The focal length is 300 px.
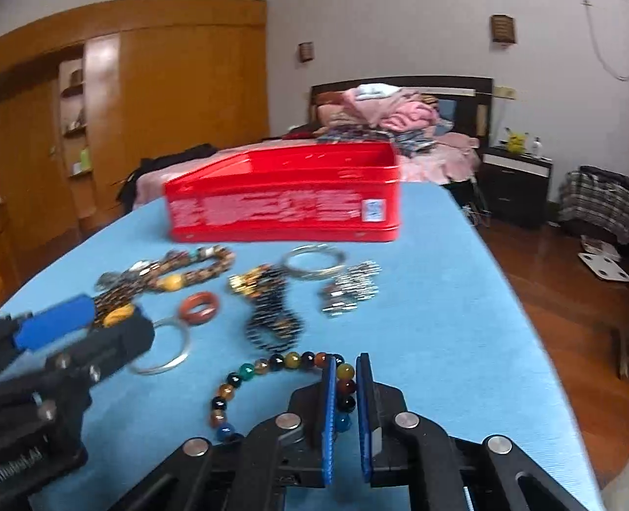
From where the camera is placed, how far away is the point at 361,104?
4.528ft

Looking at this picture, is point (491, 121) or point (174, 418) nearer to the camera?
point (174, 418)

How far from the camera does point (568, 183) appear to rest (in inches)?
55.84

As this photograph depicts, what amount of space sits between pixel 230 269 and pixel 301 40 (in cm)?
369.9

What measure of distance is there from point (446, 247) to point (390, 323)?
122 mm

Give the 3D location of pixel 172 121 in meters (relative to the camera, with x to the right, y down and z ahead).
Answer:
(-1.608, -1.520, 2.873)

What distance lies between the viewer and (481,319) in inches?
6.15

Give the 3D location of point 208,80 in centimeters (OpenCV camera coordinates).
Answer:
(-129.4, -209.5, 299.3)

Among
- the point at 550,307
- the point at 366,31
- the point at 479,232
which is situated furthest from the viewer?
the point at 366,31

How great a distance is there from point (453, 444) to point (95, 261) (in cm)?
39.9

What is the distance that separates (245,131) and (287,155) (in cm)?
354.5

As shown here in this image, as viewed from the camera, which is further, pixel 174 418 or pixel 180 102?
pixel 180 102

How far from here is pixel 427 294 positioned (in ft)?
0.61

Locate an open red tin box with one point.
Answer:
(286, 197)

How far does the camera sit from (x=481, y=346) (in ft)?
0.45

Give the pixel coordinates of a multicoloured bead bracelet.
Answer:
(267, 368)

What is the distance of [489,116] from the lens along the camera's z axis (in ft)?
6.05

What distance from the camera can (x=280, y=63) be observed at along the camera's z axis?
3.27m

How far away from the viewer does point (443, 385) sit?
118 mm
